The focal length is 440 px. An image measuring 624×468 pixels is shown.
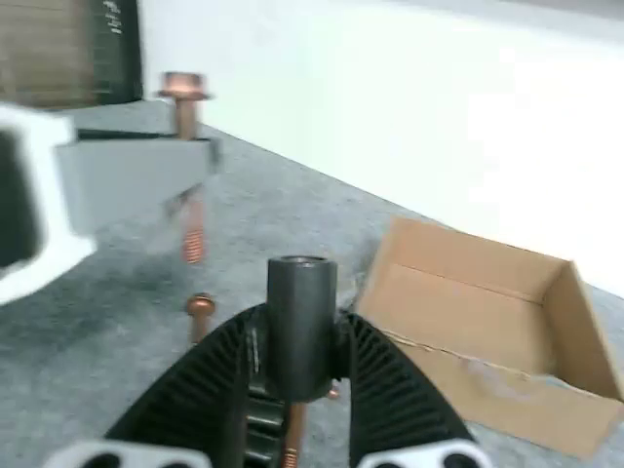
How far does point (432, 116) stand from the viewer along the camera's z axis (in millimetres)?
457

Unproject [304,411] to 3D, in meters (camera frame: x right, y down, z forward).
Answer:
(-0.011, 0.102, 0.253)

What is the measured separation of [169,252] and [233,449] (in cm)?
29.9

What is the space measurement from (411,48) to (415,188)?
0.480 ft

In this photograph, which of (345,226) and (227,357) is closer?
(227,357)

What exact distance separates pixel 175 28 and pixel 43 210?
58.2 centimetres

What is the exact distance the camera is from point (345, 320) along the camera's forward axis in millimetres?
124

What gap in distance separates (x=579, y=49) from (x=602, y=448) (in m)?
0.307

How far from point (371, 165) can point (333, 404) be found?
0.316 metres

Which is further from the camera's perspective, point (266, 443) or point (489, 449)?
point (489, 449)

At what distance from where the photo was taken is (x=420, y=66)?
0.445m

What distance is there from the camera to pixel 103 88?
2.096 ft

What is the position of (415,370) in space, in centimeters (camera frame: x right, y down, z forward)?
(2.1, 3.1, 9.9)

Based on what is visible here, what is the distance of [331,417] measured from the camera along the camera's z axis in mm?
256

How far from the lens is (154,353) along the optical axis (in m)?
0.274

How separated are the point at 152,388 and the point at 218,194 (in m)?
0.381

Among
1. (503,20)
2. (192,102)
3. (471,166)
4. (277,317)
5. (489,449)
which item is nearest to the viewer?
(277,317)

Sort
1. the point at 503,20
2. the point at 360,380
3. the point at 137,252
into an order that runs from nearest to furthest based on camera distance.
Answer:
1. the point at 360,380
2. the point at 137,252
3. the point at 503,20

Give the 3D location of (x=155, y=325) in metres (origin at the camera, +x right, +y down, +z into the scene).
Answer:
(-0.112, 0.060, 0.294)

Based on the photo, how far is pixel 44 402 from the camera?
0.773 ft

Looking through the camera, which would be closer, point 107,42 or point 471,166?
point 471,166

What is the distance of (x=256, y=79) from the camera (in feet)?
1.840

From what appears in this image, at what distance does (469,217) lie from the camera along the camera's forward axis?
47.6 cm
